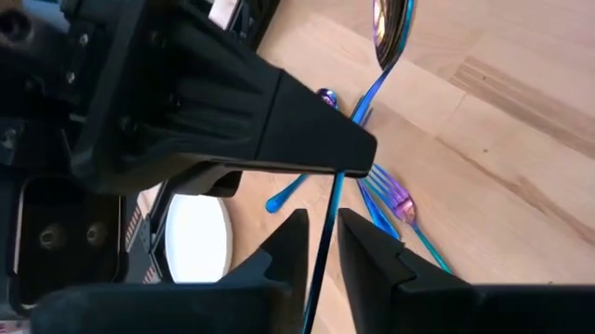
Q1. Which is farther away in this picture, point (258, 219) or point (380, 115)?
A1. point (258, 219)

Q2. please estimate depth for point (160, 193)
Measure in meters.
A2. 0.612 metres

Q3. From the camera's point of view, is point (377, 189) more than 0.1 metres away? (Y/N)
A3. Y

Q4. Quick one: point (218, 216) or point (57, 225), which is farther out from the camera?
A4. point (218, 216)

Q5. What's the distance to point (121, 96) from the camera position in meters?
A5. 0.080 metres

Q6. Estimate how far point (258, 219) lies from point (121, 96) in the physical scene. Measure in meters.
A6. 0.362 metres

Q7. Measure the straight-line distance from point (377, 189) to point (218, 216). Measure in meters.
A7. 0.272 metres

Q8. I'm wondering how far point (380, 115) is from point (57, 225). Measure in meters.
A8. 0.277 metres

